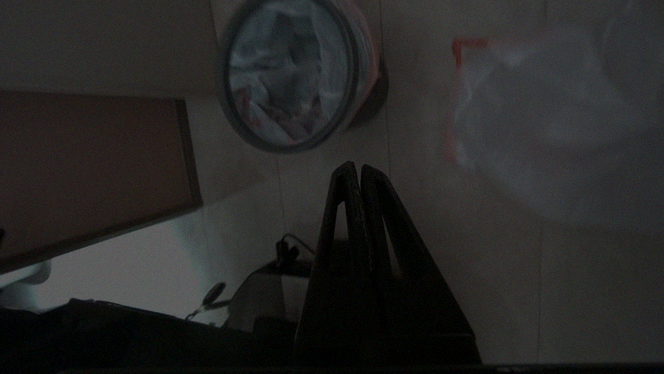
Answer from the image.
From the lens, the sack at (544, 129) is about 49.4 cm away.
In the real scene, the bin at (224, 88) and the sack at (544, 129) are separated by 51.1 cm, point to point.
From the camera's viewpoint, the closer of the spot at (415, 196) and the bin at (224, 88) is the bin at (224, 88).
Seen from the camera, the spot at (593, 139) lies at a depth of 45.1 cm.
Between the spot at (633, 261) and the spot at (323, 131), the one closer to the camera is the spot at (323, 131).
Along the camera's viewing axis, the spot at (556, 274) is 65.7 cm out.
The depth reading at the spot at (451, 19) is 64.2 cm.
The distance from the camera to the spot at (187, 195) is 100.2 cm.
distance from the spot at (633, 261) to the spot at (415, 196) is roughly 40.6 cm
